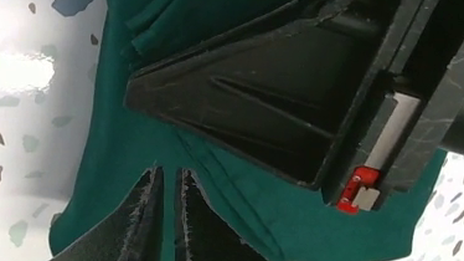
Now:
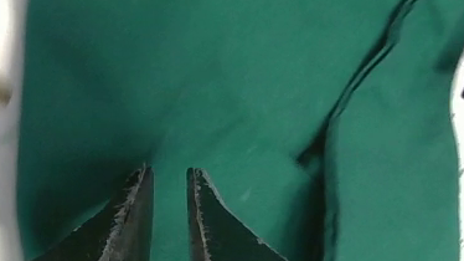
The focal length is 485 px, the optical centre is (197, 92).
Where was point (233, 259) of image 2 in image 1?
on the gripper
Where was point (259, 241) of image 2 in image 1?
on the gripper
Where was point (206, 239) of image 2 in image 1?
on the gripper
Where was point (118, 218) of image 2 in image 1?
on the gripper
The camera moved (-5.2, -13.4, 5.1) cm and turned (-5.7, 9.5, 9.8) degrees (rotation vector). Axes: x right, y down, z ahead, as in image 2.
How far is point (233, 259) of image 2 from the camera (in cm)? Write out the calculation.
In image 1: it moves with the camera, so can't triangulate
Depth ≈ 7.9 cm
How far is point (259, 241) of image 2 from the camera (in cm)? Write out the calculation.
In image 1: it moves with the camera, so can't triangulate
Depth ≈ 8.9 cm
